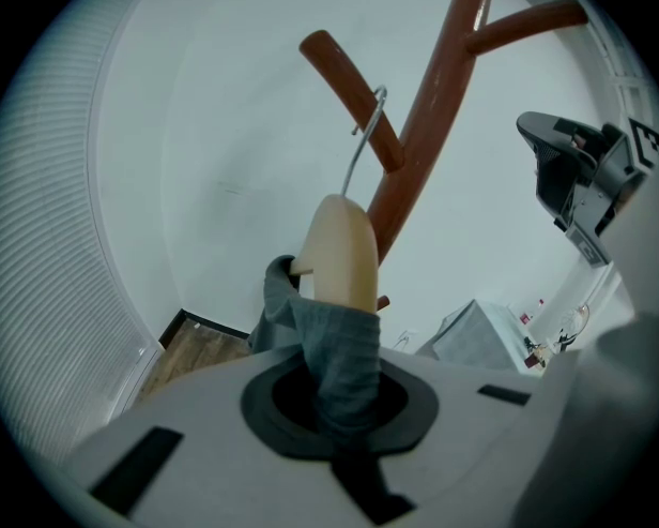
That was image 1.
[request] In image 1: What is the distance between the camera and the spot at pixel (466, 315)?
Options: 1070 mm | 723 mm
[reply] 723 mm
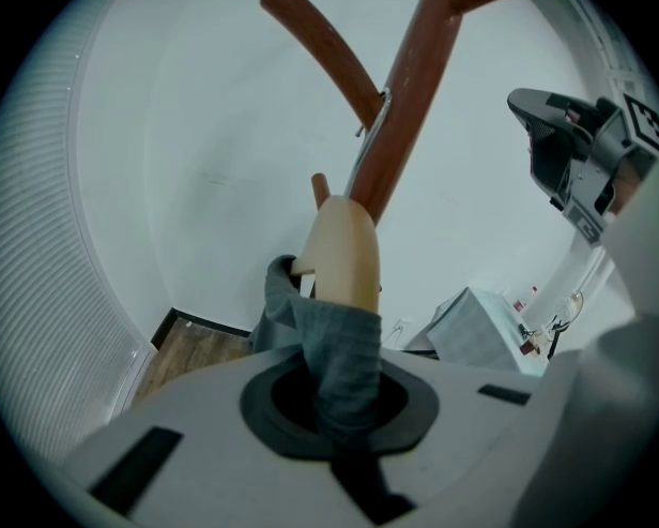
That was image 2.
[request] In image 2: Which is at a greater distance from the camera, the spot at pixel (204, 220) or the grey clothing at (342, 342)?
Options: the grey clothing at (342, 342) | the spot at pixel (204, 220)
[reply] the spot at pixel (204, 220)
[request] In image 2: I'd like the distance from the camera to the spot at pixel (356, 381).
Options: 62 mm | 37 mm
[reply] 62 mm
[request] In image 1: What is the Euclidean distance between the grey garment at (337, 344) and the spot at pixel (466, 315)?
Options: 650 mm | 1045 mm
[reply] 1045 mm
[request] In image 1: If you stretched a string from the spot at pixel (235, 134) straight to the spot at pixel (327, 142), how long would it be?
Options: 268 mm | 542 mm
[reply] 268 mm
